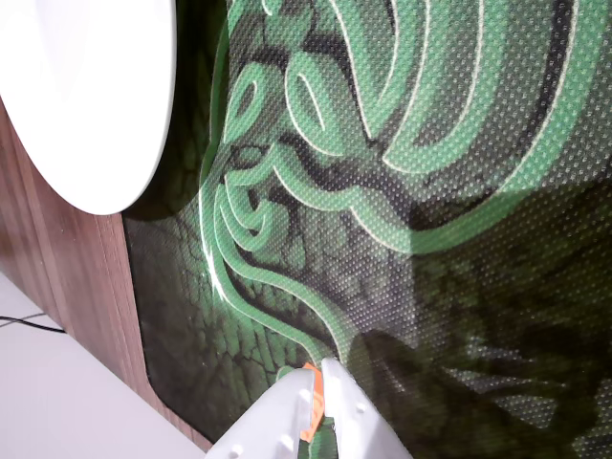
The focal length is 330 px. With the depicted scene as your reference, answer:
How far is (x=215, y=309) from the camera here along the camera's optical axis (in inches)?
7.21

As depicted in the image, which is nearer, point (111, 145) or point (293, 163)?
point (293, 163)

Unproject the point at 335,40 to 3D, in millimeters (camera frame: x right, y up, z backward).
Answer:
(16, 62, -99)

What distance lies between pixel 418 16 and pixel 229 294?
5.27 inches

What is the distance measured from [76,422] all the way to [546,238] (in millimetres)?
374

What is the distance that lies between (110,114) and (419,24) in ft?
0.488

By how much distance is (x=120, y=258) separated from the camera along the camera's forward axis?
23.3 centimetres

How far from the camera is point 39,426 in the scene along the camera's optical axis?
30.6cm

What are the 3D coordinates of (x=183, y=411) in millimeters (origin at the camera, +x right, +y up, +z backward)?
(-74, -124, -257)

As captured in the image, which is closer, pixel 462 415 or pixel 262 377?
pixel 462 415

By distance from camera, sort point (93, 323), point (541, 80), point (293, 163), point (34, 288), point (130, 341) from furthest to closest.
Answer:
point (34, 288)
point (93, 323)
point (130, 341)
point (293, 163)
point (541, 80)

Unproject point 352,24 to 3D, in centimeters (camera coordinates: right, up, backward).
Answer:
(2.1, 6.4, -9.5)

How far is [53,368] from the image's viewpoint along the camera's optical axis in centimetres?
35.3

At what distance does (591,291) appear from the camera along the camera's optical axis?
0.081m

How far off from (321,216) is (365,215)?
0.017 metres

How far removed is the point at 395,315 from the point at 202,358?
5.39 inches

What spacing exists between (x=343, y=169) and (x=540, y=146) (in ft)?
0.169

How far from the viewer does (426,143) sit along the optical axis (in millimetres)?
93

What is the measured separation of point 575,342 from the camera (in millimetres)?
87

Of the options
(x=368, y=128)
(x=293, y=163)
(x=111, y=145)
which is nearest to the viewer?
(x=368, y=128)

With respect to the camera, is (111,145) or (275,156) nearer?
(275,156)

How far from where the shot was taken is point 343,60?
0.326 feet

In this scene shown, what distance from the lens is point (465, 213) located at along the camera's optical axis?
0.306ft
